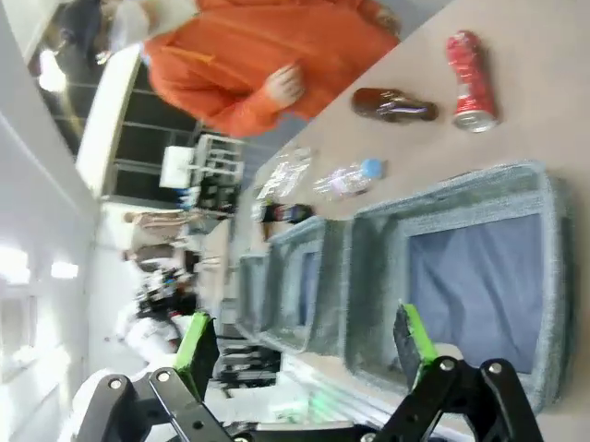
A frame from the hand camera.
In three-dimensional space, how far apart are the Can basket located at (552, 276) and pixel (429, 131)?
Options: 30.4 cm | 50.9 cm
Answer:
30.4 cm
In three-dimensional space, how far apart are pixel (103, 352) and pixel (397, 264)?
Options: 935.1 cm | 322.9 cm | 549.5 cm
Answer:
549.5 cm
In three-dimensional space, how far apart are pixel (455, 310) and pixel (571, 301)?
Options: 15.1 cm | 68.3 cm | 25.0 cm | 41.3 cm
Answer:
15.1 cm
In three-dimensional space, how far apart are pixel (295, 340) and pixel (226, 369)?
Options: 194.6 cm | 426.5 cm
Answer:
194.6 cm
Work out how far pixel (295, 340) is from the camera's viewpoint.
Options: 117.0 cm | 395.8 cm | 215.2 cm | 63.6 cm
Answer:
63.6 cm
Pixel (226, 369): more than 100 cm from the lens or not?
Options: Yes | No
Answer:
Yes
